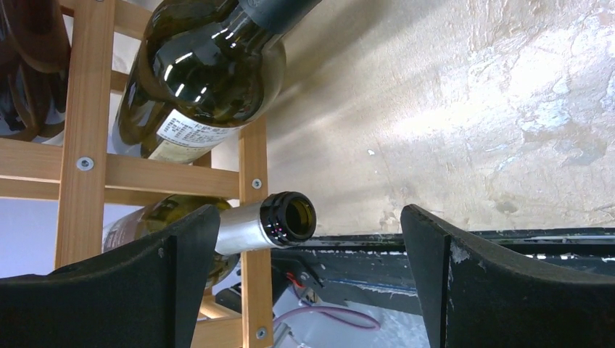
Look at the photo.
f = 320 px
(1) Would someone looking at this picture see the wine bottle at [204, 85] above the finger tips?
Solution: Yes.
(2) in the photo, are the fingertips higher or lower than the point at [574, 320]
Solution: In the photo, the fingertips appear higher than the point at [574, 320].
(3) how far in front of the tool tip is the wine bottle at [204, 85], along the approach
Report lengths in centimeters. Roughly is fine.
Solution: 5 centimeters.
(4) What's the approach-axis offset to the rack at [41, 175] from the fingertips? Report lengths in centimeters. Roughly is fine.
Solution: About 2 centimeters.
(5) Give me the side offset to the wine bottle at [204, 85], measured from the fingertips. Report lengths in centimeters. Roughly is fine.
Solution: For the wine bottle at [204, 85]: 5 centimeters to the left.
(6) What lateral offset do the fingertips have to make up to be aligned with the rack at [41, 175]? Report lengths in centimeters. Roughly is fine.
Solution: Maybe 14 centimeters to the left.
